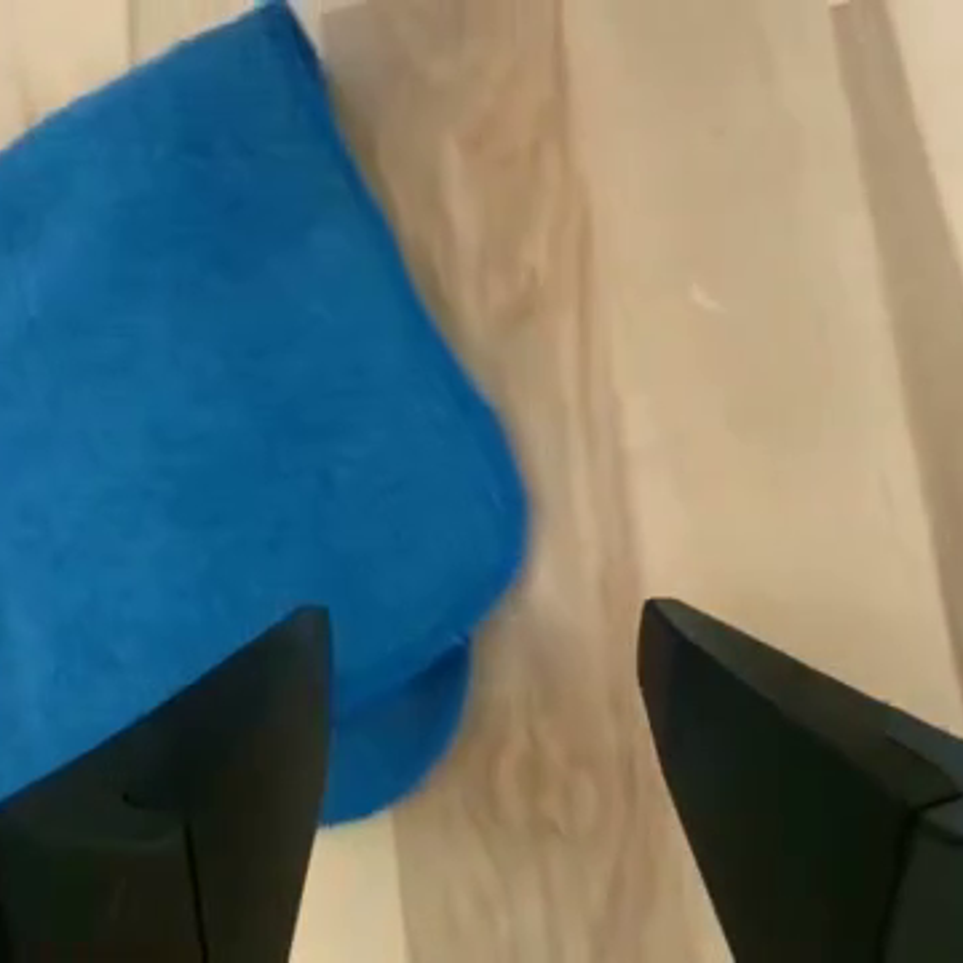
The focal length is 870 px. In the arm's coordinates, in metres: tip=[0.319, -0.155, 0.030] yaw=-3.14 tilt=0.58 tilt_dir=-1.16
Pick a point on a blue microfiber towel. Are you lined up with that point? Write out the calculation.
Blue microfiber towel: at (86, 423)
Going straight down, the gripper lands at: (520, 643)
Offset right in the image ~ -0.081 m
Offset up in the image ~ 0.042 m
Image right, in the arm's axes = (cos(yaw), sin(yaw)) = (cos(-3.14), sin(-3.14)) = (-1.000, -0.002)
Image up, in the arm's axes = (-sin(yaw), cos(yaw)) = (0.002, -1.000)
Move = offset right * image right + offset up * image up = -0.081 * (-1.000, -0.002) + 0.042 * (0.002, -1.000) = (0.081, -0.042) m
Target = tip + move = (0.319, -0.155) + (0.081, -0.042) = (0.400, -0.197) m
Distance to move = sqrt(0.081**2 + (-0.042)**2) = 0.091 m
Lined up (within 0.02 m)? 0.091 >= 0.02, so no
